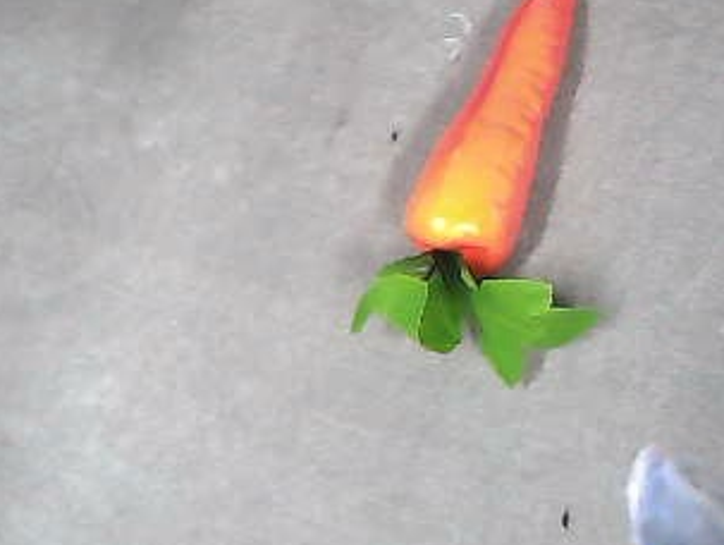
Prompt: Does point x=242, y=400 appear closer to the camera than point x=1, y=103 in this picture?
1) No 2) Yes
Response: 2

Prompt: What depth does the camera see the carrot at pixel x=502, y=130 at?
1) 1816 millimeters 2) 404 millimeters 3) 856 millimeters 4) 190 millimeters
Response: 2

Prompt: Camera-to-point x=452, y=125 range?
1) 150 millimeters 2) 415 millimeters 3) 249 millimeters
Response: 2

Prompt: Determine whether point x=240, y=457 is positioned at a distance of less than 500 millimeters from the camera.
1) Yes 2) No
Response: 1

Prompt: Point x=486, y=512 is how far from the camera?
1) 384 millimeters 2) 131 millimeters 3) 655 millimeters 4) 225 millimeters
Response: 1

